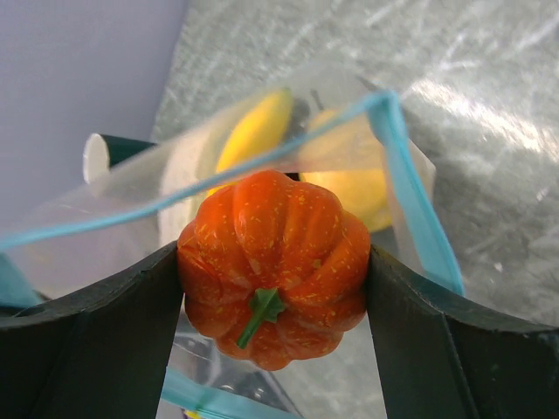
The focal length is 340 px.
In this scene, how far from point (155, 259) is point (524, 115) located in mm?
247

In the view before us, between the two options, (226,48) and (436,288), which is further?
(226,48)

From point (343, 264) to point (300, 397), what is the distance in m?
0.31

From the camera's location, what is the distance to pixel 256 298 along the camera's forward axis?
0.12 metres

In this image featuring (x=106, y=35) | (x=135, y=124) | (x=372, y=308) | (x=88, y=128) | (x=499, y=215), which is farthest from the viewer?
(x=135, y=124)

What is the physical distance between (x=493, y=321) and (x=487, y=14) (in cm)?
25.9

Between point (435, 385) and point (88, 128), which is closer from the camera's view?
point (435, 385)

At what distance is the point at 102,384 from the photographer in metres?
0.08

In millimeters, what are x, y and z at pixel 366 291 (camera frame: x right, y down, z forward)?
(32, 33, 135)

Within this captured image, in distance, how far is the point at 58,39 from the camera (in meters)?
0.45

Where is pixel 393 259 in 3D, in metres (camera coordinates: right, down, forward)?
(0.037, 0.018, 0.119)

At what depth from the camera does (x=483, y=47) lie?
0.24 m

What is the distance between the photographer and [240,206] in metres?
0.12

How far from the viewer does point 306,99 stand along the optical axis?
13.85 inches

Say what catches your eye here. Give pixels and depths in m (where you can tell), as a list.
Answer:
- banana (253, 131)
- orange tomato (275, 266): 0.122 m
- lemon (349, 188): 0.228 m

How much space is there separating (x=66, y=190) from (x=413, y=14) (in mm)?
575

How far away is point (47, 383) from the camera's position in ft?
0.21

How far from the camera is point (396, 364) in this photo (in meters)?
0.10
